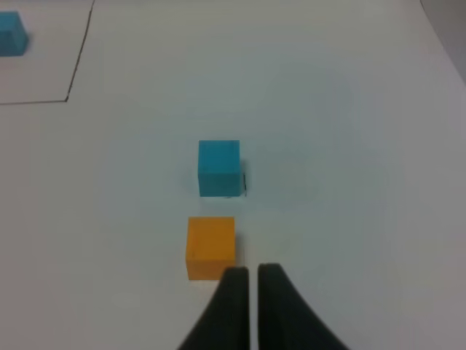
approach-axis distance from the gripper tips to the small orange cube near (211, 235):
8.9 in
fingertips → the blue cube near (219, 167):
11.8 in
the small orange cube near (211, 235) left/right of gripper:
left
